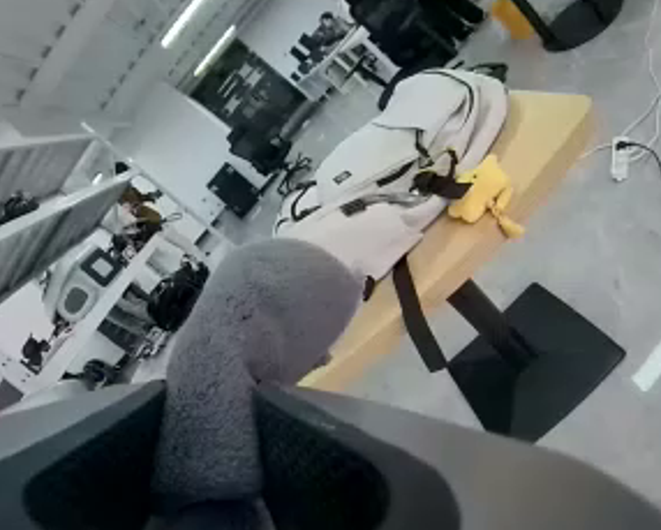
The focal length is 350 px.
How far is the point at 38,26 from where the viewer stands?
1.723m

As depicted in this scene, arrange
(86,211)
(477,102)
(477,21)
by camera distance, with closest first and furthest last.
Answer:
(477,102)
(86,211)
(477,21)

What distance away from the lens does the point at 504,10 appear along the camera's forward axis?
200.9 cm

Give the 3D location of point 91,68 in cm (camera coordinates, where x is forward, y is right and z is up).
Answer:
(294.5, -261.0, 225.2)

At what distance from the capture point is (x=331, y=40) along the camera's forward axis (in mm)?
4573

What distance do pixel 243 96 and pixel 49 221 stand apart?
15.383 feet

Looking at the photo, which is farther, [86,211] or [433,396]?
[86,211]

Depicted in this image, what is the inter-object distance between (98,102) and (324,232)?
4.971 meters

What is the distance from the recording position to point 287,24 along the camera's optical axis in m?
4.675

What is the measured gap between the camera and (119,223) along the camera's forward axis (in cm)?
231.6

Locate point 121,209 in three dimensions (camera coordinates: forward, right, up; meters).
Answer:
(2.386, -1.620, 0.414)

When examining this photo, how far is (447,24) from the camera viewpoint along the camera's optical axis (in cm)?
284.0

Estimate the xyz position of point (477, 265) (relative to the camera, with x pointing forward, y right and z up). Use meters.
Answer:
(0.457, 0.185, -0.002)

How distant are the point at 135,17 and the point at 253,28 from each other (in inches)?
85.01

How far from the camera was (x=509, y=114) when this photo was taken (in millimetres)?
518

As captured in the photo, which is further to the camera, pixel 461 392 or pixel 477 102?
pixel 461 392

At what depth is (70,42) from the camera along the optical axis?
2117 millimetres

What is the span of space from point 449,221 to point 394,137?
199 millimetres

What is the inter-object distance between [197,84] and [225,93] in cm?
48.8

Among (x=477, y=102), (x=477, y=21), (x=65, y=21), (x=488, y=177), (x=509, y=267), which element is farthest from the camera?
(x=477, y=21)

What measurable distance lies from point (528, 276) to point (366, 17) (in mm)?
1959

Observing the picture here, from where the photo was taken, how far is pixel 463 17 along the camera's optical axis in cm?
282.6
